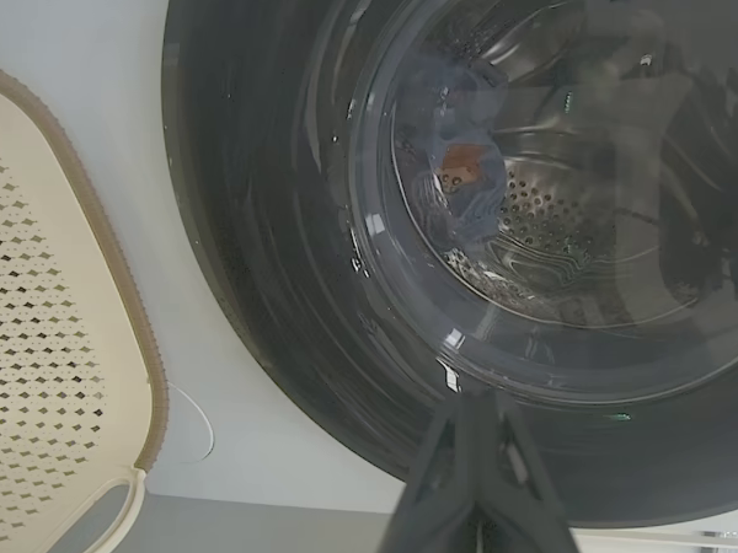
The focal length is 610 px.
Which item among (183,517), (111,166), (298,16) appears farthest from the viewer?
(183,517)

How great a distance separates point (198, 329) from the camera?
505 millimetres

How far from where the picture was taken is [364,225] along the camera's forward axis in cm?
40.2

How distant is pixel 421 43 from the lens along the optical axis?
0.352 meters

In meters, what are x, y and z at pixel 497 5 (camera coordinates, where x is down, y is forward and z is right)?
(-0.150, 0.333, 0.070)

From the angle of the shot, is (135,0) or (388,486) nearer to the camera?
(135,0)

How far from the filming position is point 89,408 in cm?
51.1

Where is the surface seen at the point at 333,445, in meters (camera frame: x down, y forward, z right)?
(0.144, 0.524, -0.029)

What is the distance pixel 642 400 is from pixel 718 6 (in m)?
0.245

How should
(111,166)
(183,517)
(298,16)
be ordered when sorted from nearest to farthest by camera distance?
(298,16) → (111,166) → (183,517)

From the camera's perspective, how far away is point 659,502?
1.252ft

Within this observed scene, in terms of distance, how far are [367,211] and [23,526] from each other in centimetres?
31.2

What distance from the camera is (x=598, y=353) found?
0.412 meters

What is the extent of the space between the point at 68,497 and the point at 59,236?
0.600 ft

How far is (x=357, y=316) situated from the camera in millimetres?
409

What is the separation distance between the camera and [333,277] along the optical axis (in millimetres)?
401

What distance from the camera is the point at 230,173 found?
1.237 ft

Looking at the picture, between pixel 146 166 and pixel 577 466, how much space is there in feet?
1.169

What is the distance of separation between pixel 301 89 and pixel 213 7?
5.6 cm

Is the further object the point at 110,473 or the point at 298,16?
the point at 110,473

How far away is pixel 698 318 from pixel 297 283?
0.265m

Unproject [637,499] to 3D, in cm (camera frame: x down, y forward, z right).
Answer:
(15.5, 38.7, 18.3)
